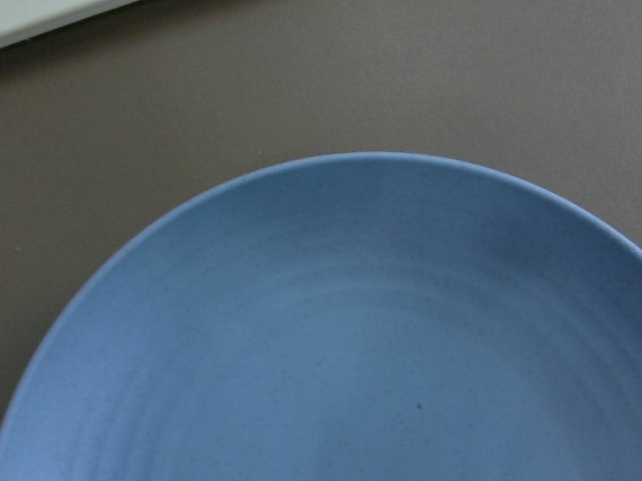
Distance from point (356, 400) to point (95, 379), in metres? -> It's about 0.083 metres.
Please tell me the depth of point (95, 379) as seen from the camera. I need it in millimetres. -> It's about 165 millimetres away.
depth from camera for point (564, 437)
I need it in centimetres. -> Estimated at 16.3 centimetres.
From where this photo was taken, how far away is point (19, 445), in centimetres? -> About 15.5 centimetres from the camera.
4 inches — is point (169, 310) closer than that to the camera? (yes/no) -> No.
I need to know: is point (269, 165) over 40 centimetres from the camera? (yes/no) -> No.
